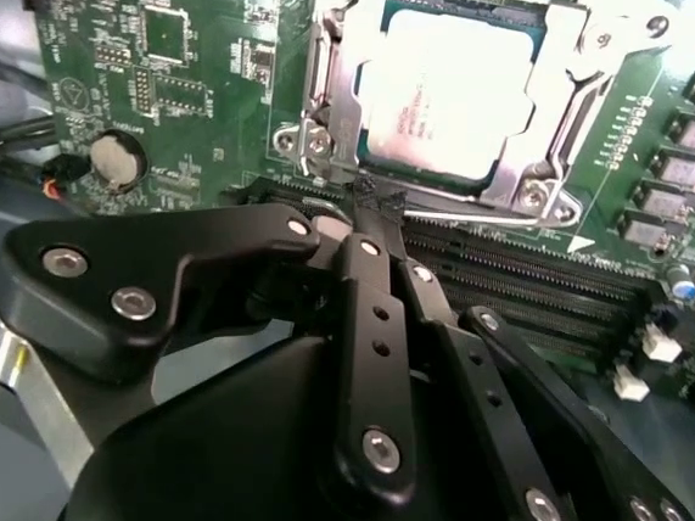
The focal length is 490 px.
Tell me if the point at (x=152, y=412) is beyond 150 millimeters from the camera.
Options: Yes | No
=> No
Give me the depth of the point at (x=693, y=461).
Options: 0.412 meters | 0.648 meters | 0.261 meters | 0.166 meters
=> 0.166 meters
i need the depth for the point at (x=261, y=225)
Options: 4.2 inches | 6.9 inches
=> 4.2 inches
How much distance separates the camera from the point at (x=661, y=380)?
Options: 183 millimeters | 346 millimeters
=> 183 millimeters
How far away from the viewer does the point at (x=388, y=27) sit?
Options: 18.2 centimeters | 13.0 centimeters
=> 13.0 centimeters
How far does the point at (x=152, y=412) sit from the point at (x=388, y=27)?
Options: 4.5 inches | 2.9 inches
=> 4.5 inches
